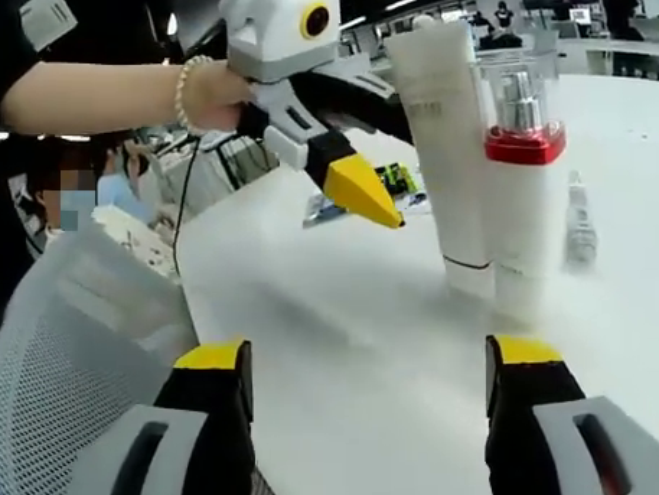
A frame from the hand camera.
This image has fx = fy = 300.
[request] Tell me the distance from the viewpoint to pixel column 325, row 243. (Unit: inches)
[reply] Roughly 14.2 inches
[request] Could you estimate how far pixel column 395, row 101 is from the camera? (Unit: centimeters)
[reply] Roughly 18.2 centimeters
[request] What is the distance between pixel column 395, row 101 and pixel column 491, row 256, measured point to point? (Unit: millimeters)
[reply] Roughly 120 millimeters
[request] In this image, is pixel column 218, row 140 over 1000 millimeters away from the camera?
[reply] No
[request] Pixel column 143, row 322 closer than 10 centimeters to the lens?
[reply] No
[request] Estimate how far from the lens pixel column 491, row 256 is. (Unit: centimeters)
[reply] Roughly 17.6 centimeters
